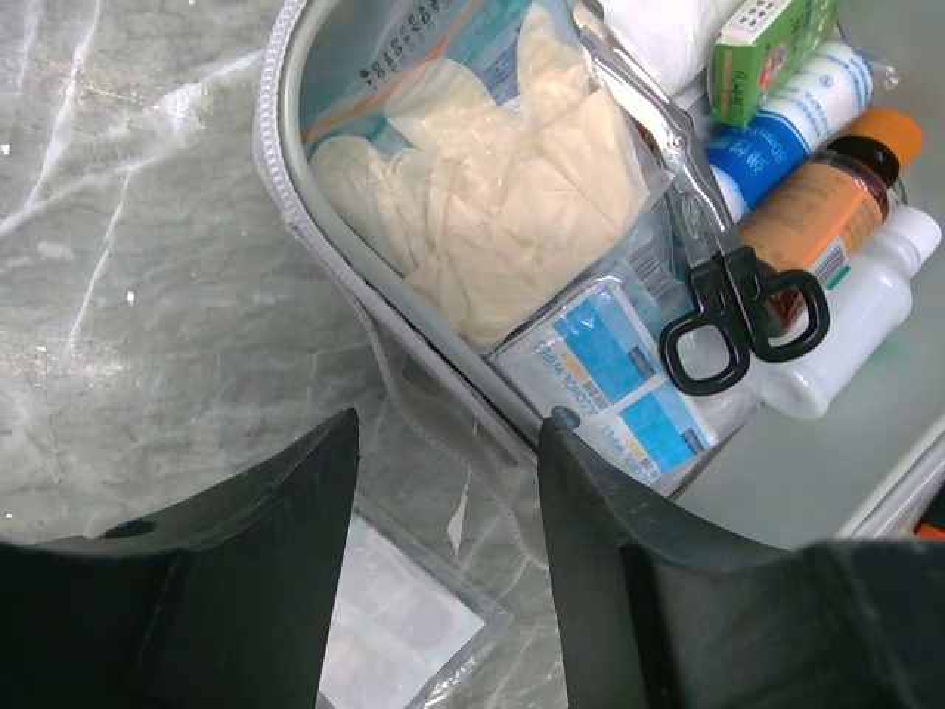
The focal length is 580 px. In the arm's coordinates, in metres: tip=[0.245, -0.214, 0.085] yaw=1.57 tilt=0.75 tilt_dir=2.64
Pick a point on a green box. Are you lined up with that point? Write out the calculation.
Green box: at (762, 45)
Where the gripper would land if lowered straight down: (373, 361)
Offset right in the picture: about 0.123 m
Offset up in the picture: about 0.110 m
Picture right, in the arm's axes = (cos(yaw), sin(yaw)) = (cos(1.57), sin(1.57)) = (0.001, 1.000)
Picture up, in the arm's axes = (-sin(yaw), cos(yaw)) = (-1.000, 0.001)
Move = offset right * picture right + offset up * picture up = 0.123 * (0.001, 1.000) + 0.110 * (-1.000, 0.001) = (-0.110, 0.123) m
Target = tip + move = (0.245, -0.214) + (-0.110, 0.123) = (0.135, -0.091) m
Length of the move = sqrt((-0.110)^2 + 0.123^2) = 0.165 m
Lined up (within 0.02 m)? 0.165 >= 0.02, so no
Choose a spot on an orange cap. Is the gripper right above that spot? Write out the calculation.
Orange cap: at (888, 126)
Where the gripper would land if lowered straight down: (373, 361)
Offset right in the picture: about 0.198 m
Offset up in the picture: about 0.090 m
Picture right, in the arm's axes = (cos(yaw), sin(yaw)) = (cos(1.57), sin(1.57)) = (0.001, 1.000)
Picture up, in the arm's axes = (-sin(yaw), cos(yaw)) = (-1.000, 0.001)
Move = offset right * picture right + offset up * picture up = 0.198 * (0.001, 1.000) + 0.090 * (-1.000, 0.001) = (-0.090, 0.198) m
Target = tip + move = (0.245, -0.214) + (-0.090, 0.198) = (0.155, -0.016) m
Length of the move = sqrt((-0.090)^2 + 0.198^2) = 0.217 m
Lined up (within 0.02 m)? 0.217 >= 0.02, so no
